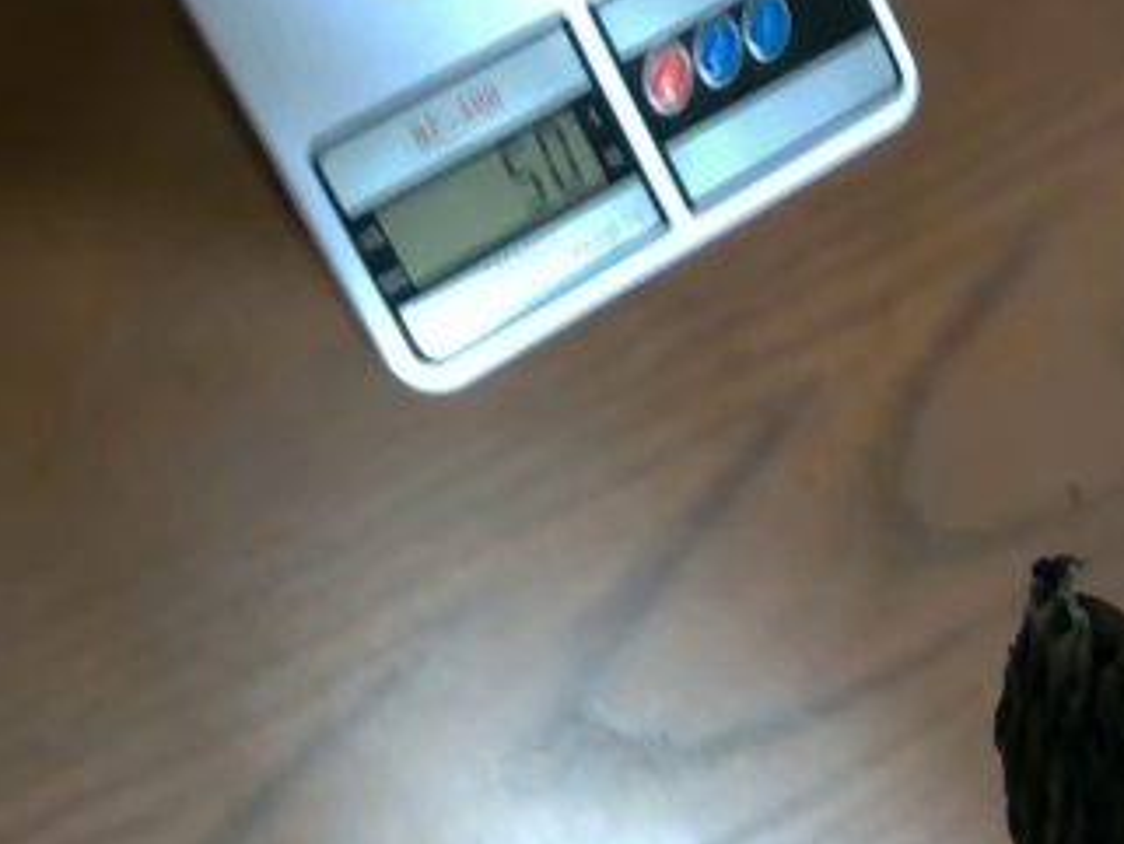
- Measure the width of the display located at x=533, y=173 from the image. In cm, please. Digits only.
= 2.0
- How long is the display located at x=533, y=173 in actual size (cm)? Digits only.
= 5.1
- What depth would a depth sensor at the camera report for the scale located at x=540, y=15 (cm)? Digits only.
= 25.7
